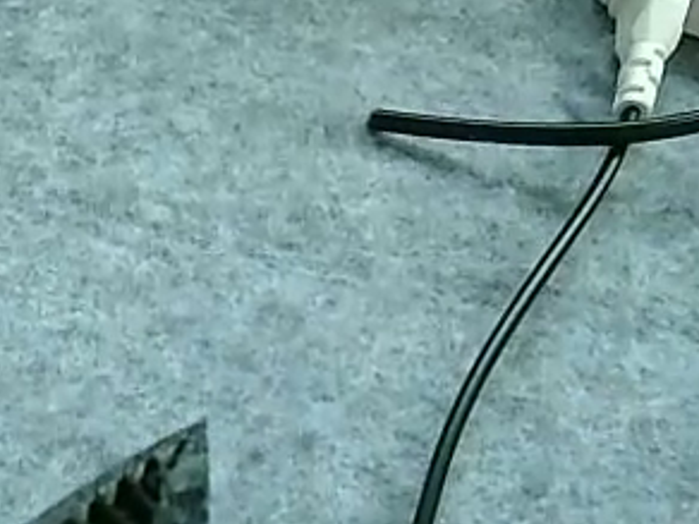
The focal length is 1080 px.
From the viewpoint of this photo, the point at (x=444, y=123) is 22.6 centimetres away.
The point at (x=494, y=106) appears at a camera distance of 24.1 centimetres.
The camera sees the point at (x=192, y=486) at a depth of 11.9 centimetres.
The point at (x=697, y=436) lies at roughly 20.9 centimetres from the camera.
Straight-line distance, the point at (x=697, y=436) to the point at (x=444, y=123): 7.9 centimetres.
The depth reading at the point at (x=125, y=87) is 22.4 centimetres.
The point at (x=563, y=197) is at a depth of 23.1 centimetres.
